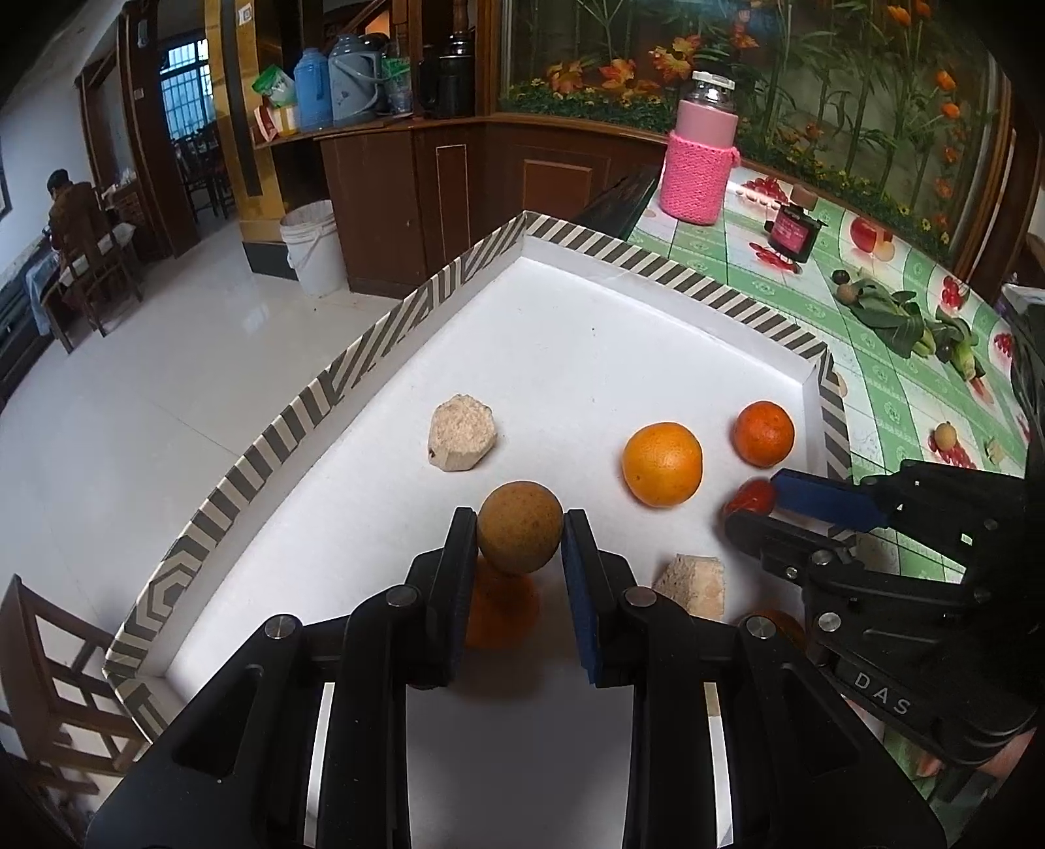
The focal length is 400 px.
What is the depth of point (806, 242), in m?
0.35
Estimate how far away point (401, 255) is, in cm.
138.5
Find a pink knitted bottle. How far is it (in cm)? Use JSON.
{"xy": [702, 154], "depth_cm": 32.5}
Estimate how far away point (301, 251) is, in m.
1.44
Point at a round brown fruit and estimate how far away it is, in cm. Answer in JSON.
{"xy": [520, 517], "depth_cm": 10.8}
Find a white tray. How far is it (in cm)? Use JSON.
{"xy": [582, 349], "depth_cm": 21.7}
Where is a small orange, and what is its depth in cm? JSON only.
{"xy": [661, 461], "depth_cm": 14.3}
